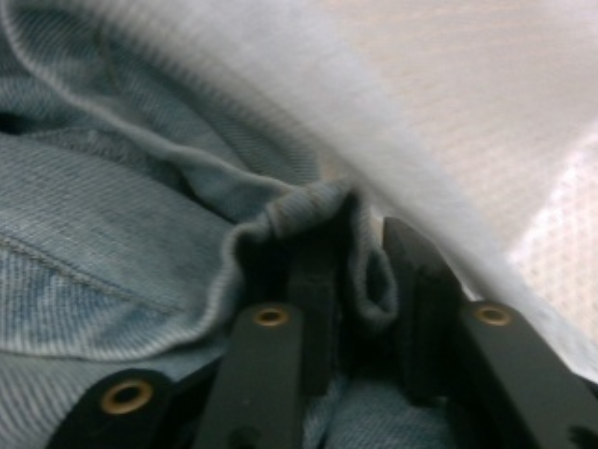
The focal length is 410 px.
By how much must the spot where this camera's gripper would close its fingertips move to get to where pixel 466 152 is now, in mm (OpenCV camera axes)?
(69, -42, 87)

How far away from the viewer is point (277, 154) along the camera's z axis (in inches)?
4.98

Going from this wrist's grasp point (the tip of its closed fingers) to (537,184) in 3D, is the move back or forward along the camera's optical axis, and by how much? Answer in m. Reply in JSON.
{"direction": "forward", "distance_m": 0.085}

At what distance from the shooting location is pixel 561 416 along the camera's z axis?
4.6 centimetres

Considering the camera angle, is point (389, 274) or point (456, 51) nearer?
point (389, 274)

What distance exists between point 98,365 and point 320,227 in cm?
5.2

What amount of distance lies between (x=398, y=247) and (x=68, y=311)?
6.7 cm

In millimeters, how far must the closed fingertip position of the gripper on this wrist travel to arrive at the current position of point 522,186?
130

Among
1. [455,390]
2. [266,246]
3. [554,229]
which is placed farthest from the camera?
[554,229]

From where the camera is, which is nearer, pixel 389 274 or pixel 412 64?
pixel 389 274

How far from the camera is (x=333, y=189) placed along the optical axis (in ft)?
0.288

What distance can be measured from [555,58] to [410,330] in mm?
244

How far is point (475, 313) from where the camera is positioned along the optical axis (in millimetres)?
67

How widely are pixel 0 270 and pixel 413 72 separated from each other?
0.200 metres

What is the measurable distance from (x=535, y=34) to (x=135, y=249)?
10.52 inches

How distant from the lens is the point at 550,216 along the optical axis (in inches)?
7.51

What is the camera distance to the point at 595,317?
17.1 cm

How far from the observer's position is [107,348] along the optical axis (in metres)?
0.082

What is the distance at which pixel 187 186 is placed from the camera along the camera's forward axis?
0.372 feet

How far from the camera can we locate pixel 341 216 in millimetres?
89

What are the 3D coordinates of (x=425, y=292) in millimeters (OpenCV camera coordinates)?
(22, 12, 70)

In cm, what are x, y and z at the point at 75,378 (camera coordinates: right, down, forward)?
(-4.2, 2.9, 7.8)

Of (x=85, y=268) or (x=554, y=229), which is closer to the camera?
(x=85, y=268)

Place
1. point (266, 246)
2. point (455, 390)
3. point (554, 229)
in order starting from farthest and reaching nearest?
point (554, 229)
point (266, 246)
point (455, 390)

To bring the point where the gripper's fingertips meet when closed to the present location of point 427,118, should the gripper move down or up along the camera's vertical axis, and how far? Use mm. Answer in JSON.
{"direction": "up", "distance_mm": 61}

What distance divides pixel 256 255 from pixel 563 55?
0.831 ft

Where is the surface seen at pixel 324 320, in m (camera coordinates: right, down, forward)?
(0.005, 0.017, 0.071)
